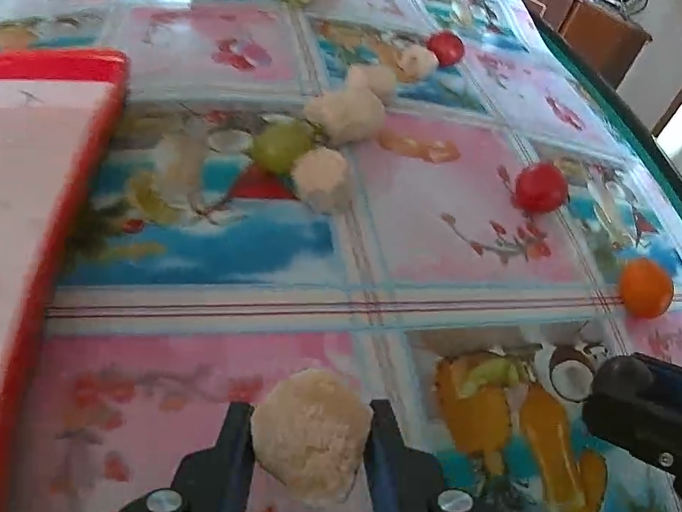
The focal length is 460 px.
Would it be accurate to say the beige corn-cob chunk is farther from the camera than the green fruit seen at (282, 145)?
Answer: no
Sorting detections by x descending, would the red-rimmed white tray seen at (65, 201) come before or after an object sitting exactly at the image centre?
Answer: after
If y increases upward from the bottom of the image, is the y of the beige corn-cob chunk minus the y of the green fruit seen at (282, 145) positive or negative?
Answer: negative
Measured horizontally, which side edge of the photo is a shorter distance from the red-rimmed white tray seen at (65, 201): right or left?
Answer: left
Were the two exactly the same model, which would appear bigger in this gripper's view, the green fruit seen at (282, 145) or the beige corn-cob chunk?
Answer: the beige corn-cob chunk
